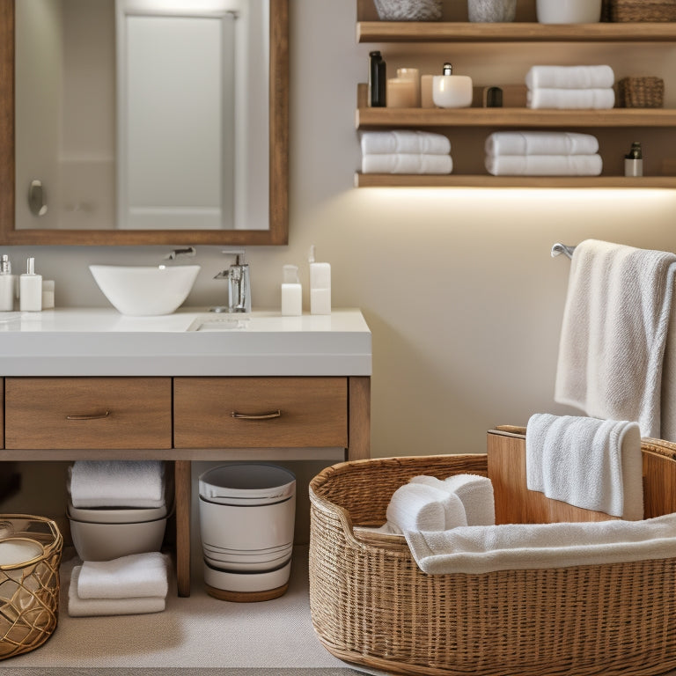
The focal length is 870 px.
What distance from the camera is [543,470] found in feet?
6.67

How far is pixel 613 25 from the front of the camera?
2.47 m

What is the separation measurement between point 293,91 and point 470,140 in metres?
0.56

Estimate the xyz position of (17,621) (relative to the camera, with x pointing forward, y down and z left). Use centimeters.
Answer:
(200, 65, 74)

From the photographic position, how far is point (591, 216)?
8.86 feet

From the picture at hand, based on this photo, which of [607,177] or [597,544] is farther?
[607,177]

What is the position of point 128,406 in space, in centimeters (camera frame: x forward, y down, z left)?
(219, 17, 53)

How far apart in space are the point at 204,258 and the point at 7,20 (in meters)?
0.90

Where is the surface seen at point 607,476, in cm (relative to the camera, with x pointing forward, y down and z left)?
(191, 31, -59)

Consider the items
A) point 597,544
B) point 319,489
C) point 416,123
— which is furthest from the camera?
point 416,123

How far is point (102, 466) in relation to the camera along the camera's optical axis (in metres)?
2.38

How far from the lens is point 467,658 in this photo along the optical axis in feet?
5.72

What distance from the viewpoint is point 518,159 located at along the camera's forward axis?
2.49m

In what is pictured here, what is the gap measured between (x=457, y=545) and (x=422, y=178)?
1162 mm

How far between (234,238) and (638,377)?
1.23 m

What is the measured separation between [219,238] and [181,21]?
648mm

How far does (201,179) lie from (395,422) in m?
0.97

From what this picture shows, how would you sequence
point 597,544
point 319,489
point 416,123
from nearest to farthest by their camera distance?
point 597,544
point 319,489
point 416,123

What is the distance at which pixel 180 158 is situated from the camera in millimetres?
2617

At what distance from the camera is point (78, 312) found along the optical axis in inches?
102

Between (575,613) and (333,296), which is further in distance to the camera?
(333,296)

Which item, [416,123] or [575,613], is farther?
[416,123]

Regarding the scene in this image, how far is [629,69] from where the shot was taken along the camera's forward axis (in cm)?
265
